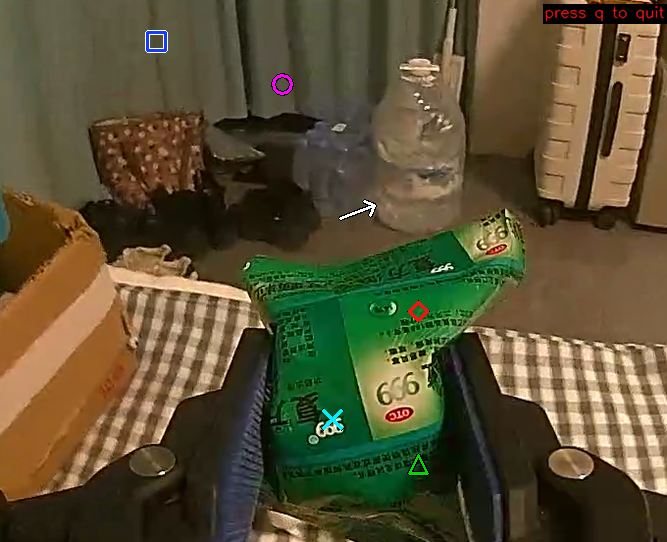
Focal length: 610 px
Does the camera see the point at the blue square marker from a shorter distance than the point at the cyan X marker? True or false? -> false
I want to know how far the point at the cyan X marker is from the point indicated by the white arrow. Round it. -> around 62 inches
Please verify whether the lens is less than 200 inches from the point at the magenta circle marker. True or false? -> true
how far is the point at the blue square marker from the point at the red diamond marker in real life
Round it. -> around 73 inches
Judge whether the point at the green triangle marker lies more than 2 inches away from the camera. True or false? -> true
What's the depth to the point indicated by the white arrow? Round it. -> around 65 inches
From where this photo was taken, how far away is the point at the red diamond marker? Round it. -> around 4 inches
